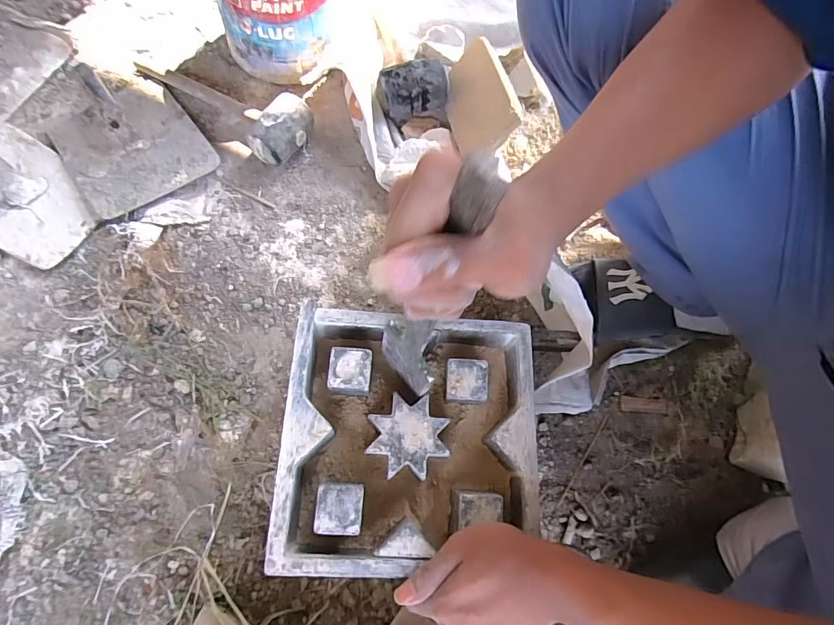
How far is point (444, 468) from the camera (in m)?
0.400
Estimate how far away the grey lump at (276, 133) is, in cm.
63.0
